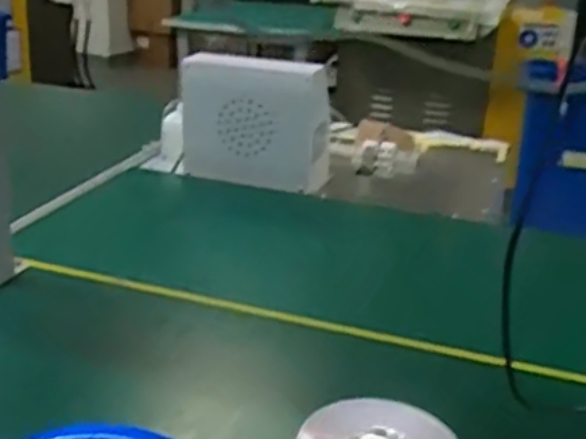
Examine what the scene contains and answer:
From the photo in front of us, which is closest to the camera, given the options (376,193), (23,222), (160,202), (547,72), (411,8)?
(23,222)

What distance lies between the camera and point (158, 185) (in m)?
1.334

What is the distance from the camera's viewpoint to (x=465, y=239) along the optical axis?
1302 millimetres

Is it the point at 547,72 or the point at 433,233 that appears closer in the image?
the point at 433,233

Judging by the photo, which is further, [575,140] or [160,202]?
[575,140]

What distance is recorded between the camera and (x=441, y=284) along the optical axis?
4.341 feet

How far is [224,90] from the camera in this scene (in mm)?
1300

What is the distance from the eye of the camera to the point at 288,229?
1277 millimetres

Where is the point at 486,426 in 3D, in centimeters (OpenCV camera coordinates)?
(18.7, 19.9, 77.9)

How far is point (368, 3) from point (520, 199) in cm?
87.7

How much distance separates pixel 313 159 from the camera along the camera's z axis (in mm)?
1320

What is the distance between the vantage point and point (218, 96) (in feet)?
4.282

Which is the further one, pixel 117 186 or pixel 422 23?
pixel 422 23

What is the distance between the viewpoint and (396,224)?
131.4 centimetres

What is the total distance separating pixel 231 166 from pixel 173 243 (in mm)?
190

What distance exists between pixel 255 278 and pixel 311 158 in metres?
0.216

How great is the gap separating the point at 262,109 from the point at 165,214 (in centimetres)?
22.7

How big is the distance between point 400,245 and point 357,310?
0.425 ft

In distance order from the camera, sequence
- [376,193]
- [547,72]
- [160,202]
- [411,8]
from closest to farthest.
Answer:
1. [160,202]
2. [376,193]
3. [547,72]
4. [411,8]

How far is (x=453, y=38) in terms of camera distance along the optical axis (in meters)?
2.831

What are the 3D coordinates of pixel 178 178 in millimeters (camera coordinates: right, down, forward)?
(-192, -69, 1349)

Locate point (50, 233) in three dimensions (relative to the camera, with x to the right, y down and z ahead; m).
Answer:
(-0.352, 0.021, 1.165)

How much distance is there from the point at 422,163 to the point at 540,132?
1264 mm
